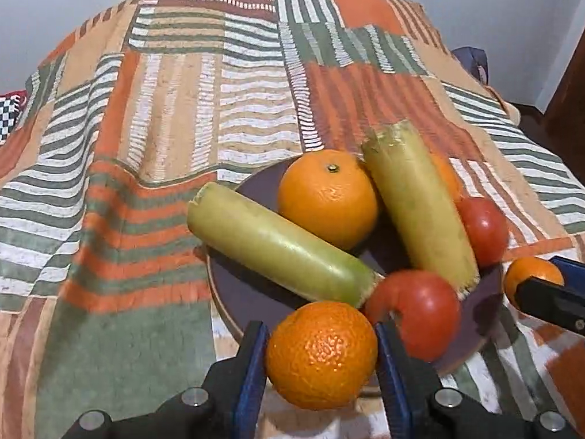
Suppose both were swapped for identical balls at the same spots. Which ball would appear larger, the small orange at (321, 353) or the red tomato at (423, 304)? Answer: the small orange
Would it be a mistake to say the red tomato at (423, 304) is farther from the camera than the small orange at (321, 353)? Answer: no
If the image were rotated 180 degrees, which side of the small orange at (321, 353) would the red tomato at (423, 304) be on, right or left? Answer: left
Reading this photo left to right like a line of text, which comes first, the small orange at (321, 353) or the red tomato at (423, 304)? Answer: the small orange
